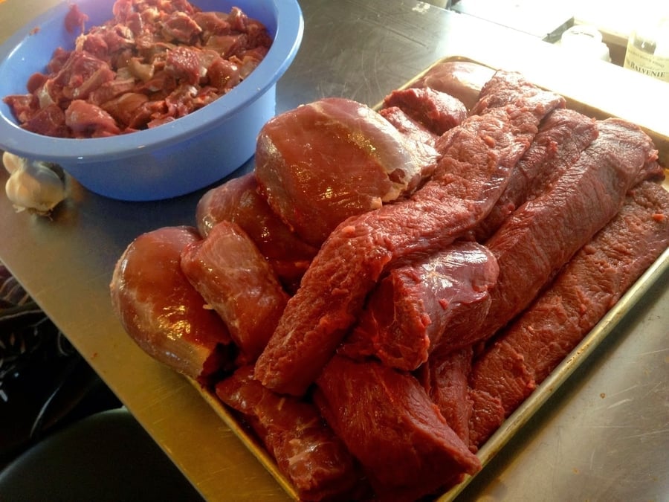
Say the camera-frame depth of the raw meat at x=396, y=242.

Maybe 23.5 inches.

